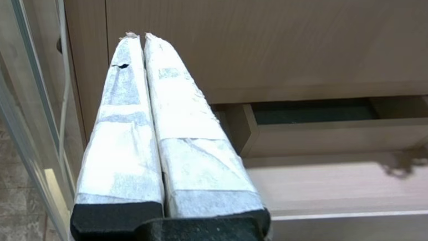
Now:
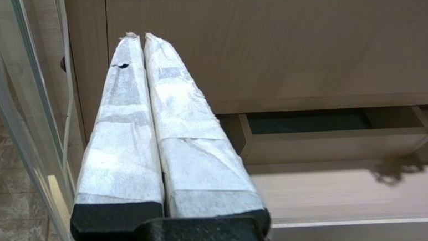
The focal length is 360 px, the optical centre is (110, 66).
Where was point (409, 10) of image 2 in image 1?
out of view
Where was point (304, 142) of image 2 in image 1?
[311, 133]
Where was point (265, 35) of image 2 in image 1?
[272, 16]
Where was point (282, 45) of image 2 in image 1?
[290, 27]
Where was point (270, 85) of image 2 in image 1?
[276, 71]
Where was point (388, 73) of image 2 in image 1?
[400, 58]
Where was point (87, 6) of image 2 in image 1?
out of view
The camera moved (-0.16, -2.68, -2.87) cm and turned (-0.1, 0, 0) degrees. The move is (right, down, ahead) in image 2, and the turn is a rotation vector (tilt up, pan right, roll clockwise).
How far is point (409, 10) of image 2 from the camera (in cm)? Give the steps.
In image 1: out of view, so can't triangulate
Depth ≈ 54.3 cm
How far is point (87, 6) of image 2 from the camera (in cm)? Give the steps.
In image 1: out of view, so can't triangulate
Depth ≈ 51.2 cm
